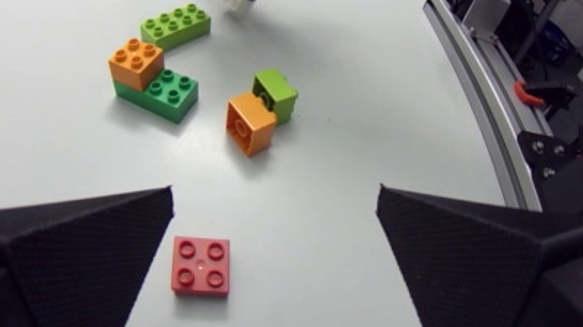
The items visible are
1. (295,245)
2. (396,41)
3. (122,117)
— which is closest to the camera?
(295,245)

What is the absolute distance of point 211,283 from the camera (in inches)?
6.49

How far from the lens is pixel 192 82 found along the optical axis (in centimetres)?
24.1

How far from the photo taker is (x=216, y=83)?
0.269 m

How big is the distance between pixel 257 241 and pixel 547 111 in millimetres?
375

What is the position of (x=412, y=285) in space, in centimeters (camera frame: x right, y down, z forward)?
(3.7, 3.8, 9.2)

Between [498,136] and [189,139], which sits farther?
[498,136]

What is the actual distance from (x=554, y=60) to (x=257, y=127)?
114.16 inches

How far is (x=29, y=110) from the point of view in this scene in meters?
0.211

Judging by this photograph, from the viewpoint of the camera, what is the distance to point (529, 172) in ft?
0.770

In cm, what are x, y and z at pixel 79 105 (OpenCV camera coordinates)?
(-17.1, -4.1, 22.6)

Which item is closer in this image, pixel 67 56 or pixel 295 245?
pixel 295 245

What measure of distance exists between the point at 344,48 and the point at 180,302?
284 mm

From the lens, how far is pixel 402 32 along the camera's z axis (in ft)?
1.256

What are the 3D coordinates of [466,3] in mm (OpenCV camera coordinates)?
(231, -194, 347)

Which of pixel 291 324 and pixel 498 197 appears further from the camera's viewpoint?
pixel 498 197

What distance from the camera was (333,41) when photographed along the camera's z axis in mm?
336

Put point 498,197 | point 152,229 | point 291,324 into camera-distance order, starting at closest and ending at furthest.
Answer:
point 152,229 → point 291,324 → point 498,197

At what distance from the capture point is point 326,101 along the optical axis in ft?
0.934

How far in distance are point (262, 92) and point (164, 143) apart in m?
0.083

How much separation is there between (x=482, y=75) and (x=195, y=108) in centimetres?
29.3

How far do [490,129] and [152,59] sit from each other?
31.6 centimetres

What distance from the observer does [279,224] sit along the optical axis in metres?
0.216
